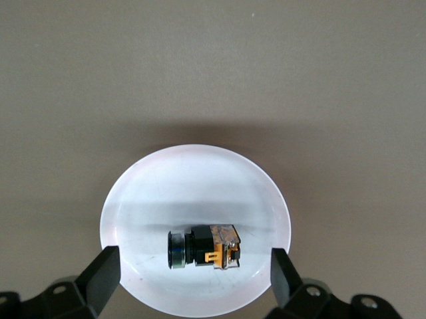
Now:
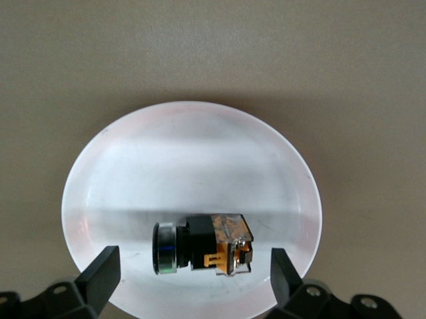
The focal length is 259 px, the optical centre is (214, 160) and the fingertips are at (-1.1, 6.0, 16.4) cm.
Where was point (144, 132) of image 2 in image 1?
[161, 165]
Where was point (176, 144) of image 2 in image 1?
[184, 173]
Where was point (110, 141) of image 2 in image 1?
[135, 172]
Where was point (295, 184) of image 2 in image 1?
[271, 201]
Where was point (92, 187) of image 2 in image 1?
[121, 205]
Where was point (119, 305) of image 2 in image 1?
[139, 297]
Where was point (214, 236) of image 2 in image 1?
[212, 240]
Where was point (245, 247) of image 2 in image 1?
[235, 247]
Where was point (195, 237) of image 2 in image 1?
[198, 240]
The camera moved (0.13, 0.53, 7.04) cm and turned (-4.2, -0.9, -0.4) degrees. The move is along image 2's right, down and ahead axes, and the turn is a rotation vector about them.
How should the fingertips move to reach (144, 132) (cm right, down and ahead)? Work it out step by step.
Same point in image 1: (161, 165)
Lens distortion: small
Without the rotation = (161, 165) rotated by (4.2, 0.9, 0.4) degrees = (165, 146)
Disparity in x = 165 - 144 = 21 px
Pixels from centre = 165 - 214 = -49 px
Depth = (focal length * move right - pixels from centre * move ahead) / disparity = (259 * 0.13 - (-49) * 7.04) / 21 = (33.67 - (-344.96)) / 21 = 378.63 / 21 = 18.0 cm
Right of the camera = (x - centre x) * depth / focal length = (144 - 214) * 18.0 / 259 = -4.9 cm
Down from the camera = (y - centre y) * depth / focal length = (132 - 160) * 18.0 / 259 = -1.9 cm
From the fingertips = (right, down, depth) - fingertips = (-4.9, -1.9, 18.0) - (-1.1, 6.0, 16.4) = (-3.8, -7.9, 1.6) cm
Is that point where the fingertips would close? no
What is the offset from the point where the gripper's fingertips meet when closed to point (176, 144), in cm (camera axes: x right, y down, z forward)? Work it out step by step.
Same point in image 1: (184, 173)
Lens distortion: small
Without the rotation = (184, 173) rotated by (4.2, 0.9, 0.4) degrees = (188, 154)
Disparity in x = 188 - 176 = 12 px
Pixels from centre = 188 - 214 = -26 px
Depth = (focal length * move right - pixels from centre * move ahead) / disparity = (259 * 0.13 - (-26) * 7.04) / 12 = (33.67 - (-183.04)) / 12 = 216.71 / 12 = 18.1 cm
Right of the camera = (x - centre x) * depth / focal length = (176 - 214) * 18.1 / 259 = -2.7 cm
Down from the camera = (y - centre y) * depth / focal length = (144 - 160) * 18.1 / 259 = -1.1 cm
From the fingertips = (right, down, depth) - fingertips = (-2.7, -1.1, 18.1) - (-1.1, 6.0, 16.4) = (-1.6, -7.1, 1.7) cm
Is that point where the fingertips would close? no
